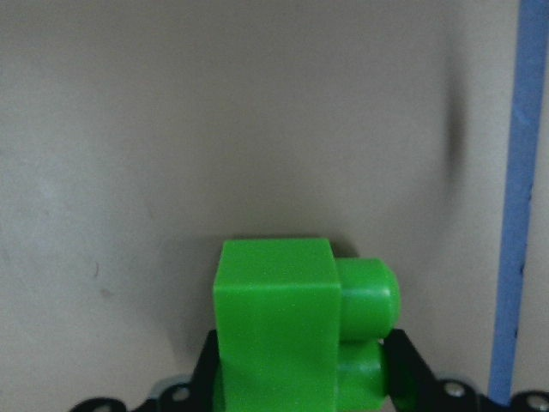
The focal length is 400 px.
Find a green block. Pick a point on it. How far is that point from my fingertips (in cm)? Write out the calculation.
Where the fingertips would meet: pixel (305, 349), depth ~ 16.0 cm
Green block: pixel (294, 305), depth ~ 11.7 cm
Forward = object depth - fingertip depth = 11.7 - 16.0 = -4.3 cm
Right of the fingertips ~ -0.6 cm
Down from the fingertips ~ -2.9 cm
Straight-line distance = sqrt(forward**2 + right**2 + down**2) = sqrt((-4.3)**2 + (-0.6)**2 + (-2.9)**2) = 5.2 cm
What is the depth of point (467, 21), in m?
0.122
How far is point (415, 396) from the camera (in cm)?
11.6
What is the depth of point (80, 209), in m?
0.144
